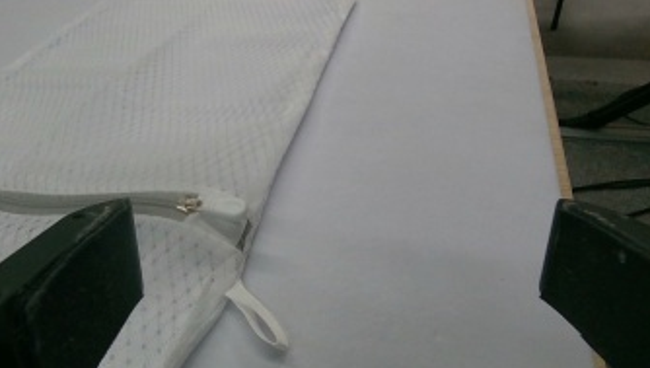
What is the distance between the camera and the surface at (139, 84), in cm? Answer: Depth: 32.6 cm.
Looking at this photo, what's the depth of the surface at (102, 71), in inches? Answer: About 13.7 in.
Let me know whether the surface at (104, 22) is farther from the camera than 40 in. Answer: Nope
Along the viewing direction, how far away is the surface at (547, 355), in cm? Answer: The camera is 14.5 cm from the surface at (547, 355).
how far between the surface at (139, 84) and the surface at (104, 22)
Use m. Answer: About 0.162 m.
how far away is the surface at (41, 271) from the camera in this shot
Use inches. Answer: Roughly 2.5 in.
